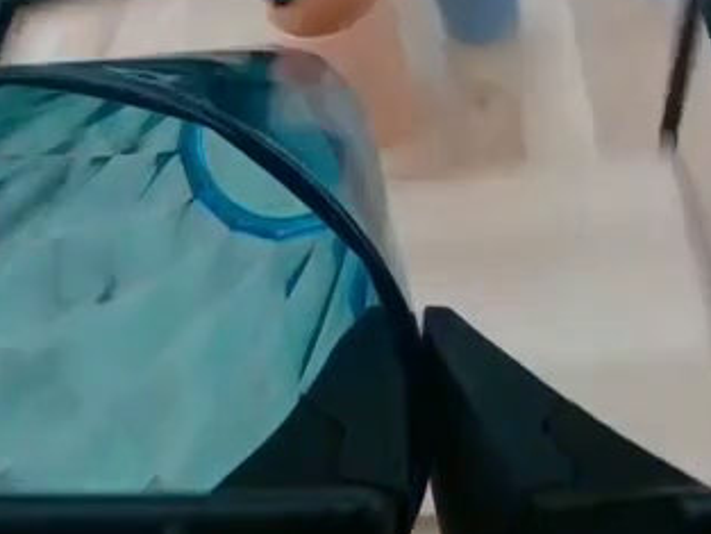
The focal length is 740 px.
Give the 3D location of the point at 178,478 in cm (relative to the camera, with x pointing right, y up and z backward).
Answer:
(-3.4, -4.0, -14.1)

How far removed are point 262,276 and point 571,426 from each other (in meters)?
0.099

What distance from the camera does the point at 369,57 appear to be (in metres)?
0.456

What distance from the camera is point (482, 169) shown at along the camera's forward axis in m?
0.503

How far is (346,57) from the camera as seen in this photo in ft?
1.481

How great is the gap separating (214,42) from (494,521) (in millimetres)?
628

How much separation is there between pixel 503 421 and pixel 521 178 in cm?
39.0

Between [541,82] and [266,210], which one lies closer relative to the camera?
[266,210]

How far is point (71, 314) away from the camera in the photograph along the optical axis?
149mm

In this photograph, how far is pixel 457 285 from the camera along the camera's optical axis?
1.406 feet

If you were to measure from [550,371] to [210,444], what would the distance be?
11.04 inches

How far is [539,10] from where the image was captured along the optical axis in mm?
547

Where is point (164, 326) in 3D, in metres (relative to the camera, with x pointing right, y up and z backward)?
(-0.040, -0.012, -0.155)

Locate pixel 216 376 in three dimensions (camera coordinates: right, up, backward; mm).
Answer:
(-28, -22, -152)

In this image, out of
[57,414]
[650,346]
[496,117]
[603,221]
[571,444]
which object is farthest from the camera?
[496,117]

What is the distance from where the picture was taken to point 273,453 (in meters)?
0.065

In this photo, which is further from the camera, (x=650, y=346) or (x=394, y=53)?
(x=394, y=53)

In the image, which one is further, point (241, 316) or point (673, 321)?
point (673, 321)

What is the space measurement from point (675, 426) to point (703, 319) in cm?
5.8

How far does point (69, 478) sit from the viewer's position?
5.45 inches

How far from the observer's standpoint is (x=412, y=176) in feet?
1.703

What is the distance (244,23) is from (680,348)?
45.1 centimetres

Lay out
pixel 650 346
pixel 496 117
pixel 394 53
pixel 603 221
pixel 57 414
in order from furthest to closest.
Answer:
pixel 496 117
pixel 394 53
pixel 603 221
pixel 650 346
pixel 57 414
